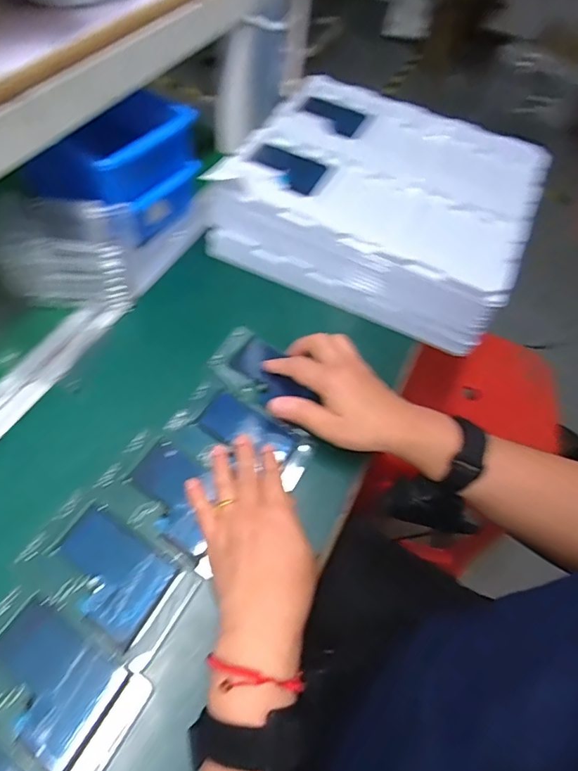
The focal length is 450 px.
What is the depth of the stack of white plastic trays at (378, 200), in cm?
56.3
